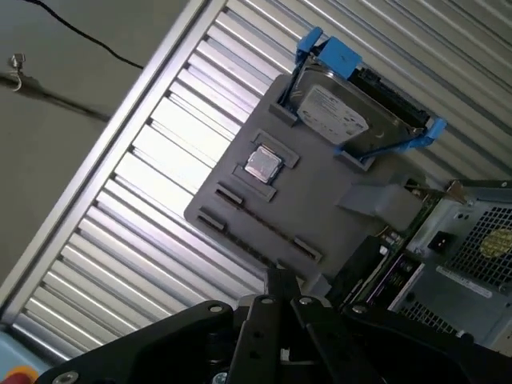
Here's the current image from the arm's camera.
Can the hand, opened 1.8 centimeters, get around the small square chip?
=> no
